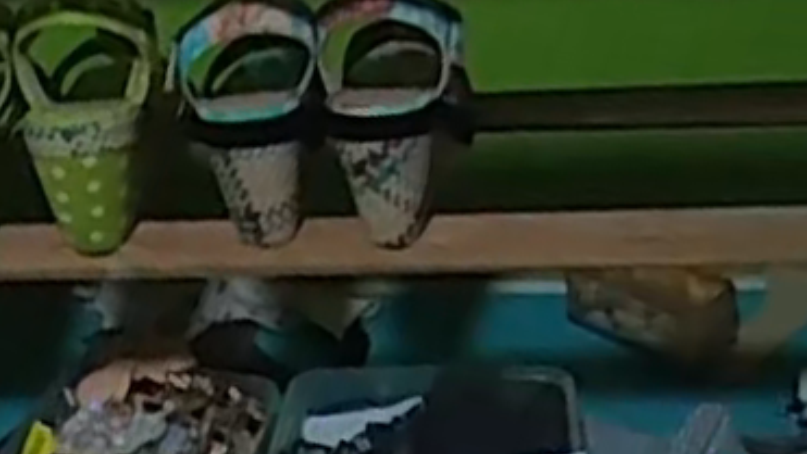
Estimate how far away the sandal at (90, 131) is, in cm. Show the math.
Edges: (83, 11), (83, 255)
True size ≈ 13.9 cm
Size in pixels = 255 − 11 = 244 px
Focal length ≈ 1470 px
Depth = focal length × true size / size in pixels = 1470 × 13.9 / 244 = 83.7 cm
